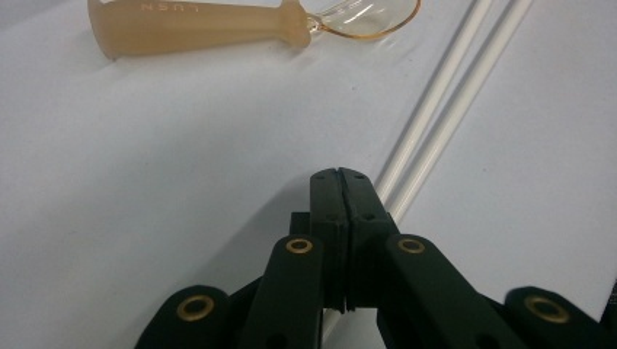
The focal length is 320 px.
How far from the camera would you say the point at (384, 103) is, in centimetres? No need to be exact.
~14 cm
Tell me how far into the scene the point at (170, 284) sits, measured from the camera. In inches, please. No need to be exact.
~4 in
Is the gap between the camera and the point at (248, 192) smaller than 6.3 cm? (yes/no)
No
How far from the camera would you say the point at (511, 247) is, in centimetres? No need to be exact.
~12 cm
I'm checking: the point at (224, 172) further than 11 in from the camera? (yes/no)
No
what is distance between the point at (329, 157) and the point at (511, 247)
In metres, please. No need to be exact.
~0.08 m
